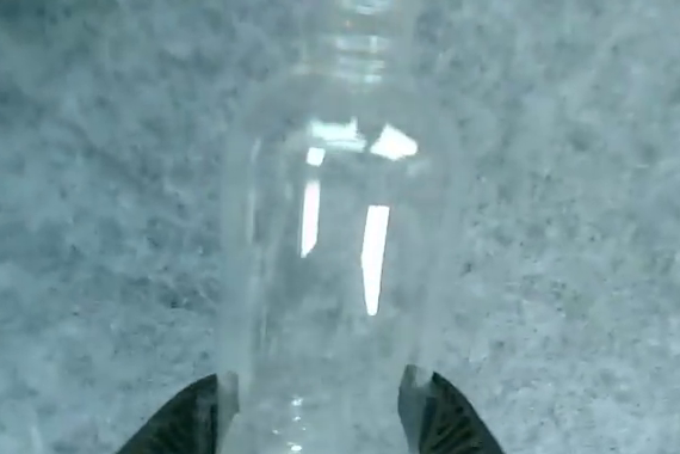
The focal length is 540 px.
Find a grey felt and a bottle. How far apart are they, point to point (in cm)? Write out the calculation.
Grey felt: pixel (85, 110), depth: about 13.0 cm
Bottle: pixel (345, 188), depth: about 13.1 cm
Difference across the image: about 6.5 cm
Depth difference = 13.1 - 13.0 = 0.1 cm
Total distance = sqrt(difference across the image^2 + depth difference^2) = sqrt(6.5^2 + 0.1^2) = 6.5 cm
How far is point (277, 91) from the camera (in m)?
0.133
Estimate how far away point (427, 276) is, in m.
0.143
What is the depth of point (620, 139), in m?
0.150
